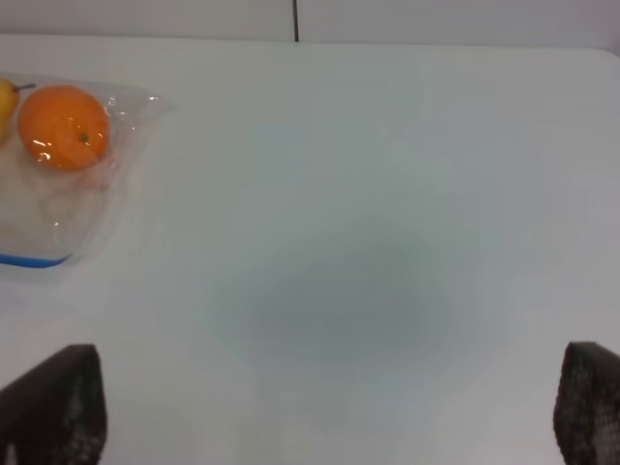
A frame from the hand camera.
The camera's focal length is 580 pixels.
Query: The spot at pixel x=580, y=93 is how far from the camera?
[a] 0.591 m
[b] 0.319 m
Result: a
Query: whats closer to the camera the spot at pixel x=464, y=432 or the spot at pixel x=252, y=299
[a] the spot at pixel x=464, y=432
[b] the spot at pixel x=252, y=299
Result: a
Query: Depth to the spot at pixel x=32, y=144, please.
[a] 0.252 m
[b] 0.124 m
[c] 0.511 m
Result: c
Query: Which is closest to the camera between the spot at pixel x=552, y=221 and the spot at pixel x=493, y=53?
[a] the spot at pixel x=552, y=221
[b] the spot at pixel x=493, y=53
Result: a
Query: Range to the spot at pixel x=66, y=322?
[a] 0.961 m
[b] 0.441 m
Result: b
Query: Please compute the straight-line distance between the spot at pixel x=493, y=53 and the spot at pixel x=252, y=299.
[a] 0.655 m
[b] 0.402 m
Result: b
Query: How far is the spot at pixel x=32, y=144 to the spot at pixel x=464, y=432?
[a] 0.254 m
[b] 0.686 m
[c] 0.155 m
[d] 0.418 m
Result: d
